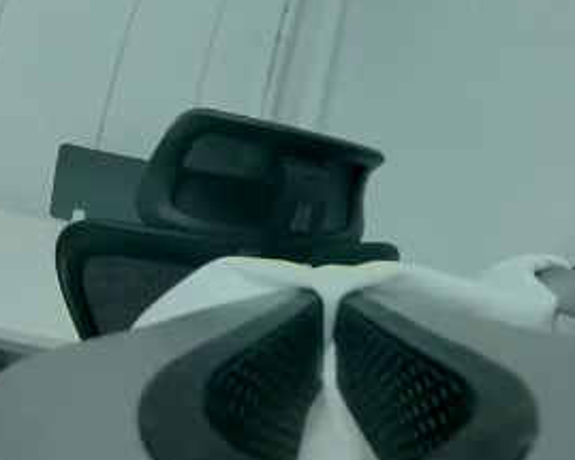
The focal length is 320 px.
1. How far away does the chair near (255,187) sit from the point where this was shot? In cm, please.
~41.5 cm.
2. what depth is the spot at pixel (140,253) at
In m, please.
~0.375 m.
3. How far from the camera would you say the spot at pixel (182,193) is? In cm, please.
~40.6 cm.
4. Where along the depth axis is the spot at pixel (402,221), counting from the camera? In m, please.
~1.102 m.
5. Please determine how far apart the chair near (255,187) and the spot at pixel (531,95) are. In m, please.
~0.775 m.
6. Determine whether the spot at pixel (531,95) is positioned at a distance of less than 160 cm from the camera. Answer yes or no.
Yes.
